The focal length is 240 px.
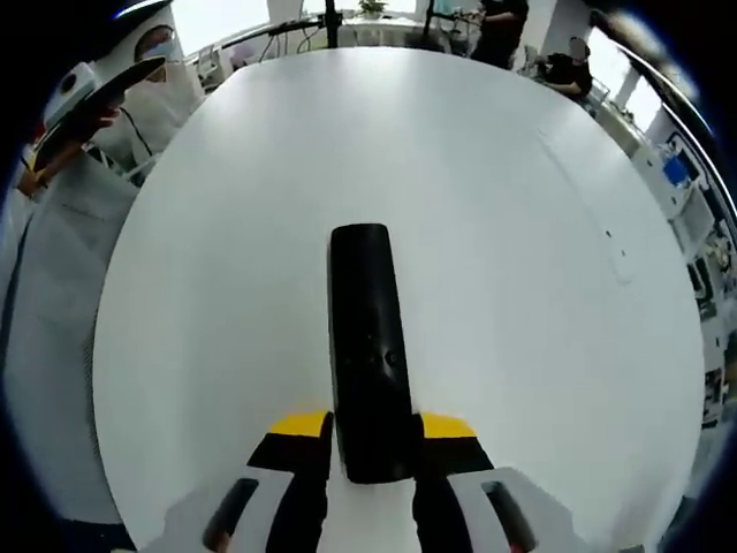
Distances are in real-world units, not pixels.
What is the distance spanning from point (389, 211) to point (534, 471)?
0.223 m

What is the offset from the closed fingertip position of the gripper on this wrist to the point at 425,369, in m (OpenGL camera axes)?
(0.021, 0.012, -0.008)

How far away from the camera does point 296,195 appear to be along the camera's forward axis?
181 millimetres

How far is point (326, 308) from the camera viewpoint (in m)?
0.148

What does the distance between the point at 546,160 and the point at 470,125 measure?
111 mm

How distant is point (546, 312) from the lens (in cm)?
14.8

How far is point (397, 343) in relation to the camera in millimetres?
131

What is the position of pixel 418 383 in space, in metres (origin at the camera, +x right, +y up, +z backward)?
(0.028, -0.051, -0.133)

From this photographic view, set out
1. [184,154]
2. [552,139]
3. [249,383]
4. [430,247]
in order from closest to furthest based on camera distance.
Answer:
[249,383] → [430,247] → [184,154] → [552,139]

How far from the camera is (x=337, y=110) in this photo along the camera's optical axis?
0.234 meters

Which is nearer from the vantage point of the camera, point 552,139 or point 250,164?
point 250,164

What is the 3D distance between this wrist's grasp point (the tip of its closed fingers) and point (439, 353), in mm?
38

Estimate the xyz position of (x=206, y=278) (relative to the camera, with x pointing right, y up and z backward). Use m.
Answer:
(-0.124, 0.013, -0.155)

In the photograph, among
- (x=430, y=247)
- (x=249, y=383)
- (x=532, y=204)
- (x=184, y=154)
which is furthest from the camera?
(x=184, y=154)

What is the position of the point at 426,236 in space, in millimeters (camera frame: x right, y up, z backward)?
(40, 42, -167)

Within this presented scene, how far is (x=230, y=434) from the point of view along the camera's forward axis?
0.387 feet

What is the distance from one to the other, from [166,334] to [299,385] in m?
0.120

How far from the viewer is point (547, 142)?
0.240 m

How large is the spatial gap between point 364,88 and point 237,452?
438 millimetres

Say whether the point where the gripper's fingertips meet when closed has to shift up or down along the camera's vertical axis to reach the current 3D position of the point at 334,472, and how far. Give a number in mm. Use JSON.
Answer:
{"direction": "down", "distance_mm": 48}

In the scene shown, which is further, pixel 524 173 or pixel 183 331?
pixel 524 173

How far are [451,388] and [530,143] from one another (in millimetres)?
328

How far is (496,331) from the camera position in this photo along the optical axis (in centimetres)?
14.4

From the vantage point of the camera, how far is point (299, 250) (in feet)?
0.532

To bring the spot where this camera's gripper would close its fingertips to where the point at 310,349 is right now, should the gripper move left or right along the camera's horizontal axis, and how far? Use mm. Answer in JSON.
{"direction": "left", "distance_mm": 47}

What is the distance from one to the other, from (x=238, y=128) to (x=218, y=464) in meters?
0.360

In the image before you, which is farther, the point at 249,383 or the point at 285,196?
the point at 285,196
